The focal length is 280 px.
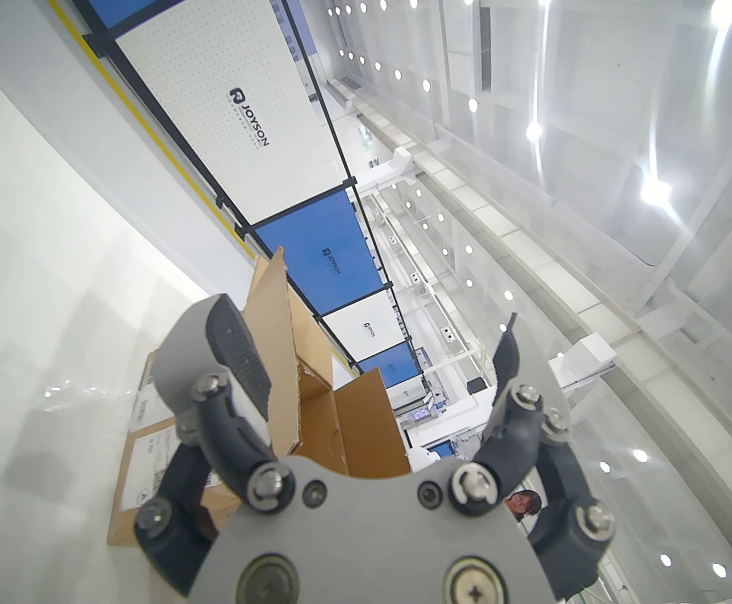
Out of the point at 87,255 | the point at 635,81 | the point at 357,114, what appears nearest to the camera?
the point at 87,255

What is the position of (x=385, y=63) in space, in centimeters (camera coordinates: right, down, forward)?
(47.1, -1054.6, 1166.9)

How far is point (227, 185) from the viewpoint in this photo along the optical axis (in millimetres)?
2183

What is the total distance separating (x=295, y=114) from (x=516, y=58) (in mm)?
8669

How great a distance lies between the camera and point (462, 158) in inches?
405.76

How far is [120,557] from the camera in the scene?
9.46 inches

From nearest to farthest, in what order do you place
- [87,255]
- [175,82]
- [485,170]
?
1. [87,255]
2. [175,82]
3. [485,170]

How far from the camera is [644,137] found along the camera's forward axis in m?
5.295

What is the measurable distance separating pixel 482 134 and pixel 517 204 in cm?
272.7

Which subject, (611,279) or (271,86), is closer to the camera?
(271,86)

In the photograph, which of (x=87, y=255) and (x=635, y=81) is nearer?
(x=87, y=255)

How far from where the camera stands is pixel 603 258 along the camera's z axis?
724.5 cm

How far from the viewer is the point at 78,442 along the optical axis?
254 millimetres

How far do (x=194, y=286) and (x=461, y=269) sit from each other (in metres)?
11.338

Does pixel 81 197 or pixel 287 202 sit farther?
pixel 287 202

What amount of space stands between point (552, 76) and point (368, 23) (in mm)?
9022

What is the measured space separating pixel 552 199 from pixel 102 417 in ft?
32.871

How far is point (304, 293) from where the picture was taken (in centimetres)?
325.6

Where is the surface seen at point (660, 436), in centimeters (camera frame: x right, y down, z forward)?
(702.7, 333.9, 608.8)

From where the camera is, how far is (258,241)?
8.576ft

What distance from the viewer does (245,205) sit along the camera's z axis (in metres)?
2.338

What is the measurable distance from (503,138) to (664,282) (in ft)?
20.378

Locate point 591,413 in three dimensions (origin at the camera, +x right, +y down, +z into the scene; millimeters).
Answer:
(6365, 3316, 7734)
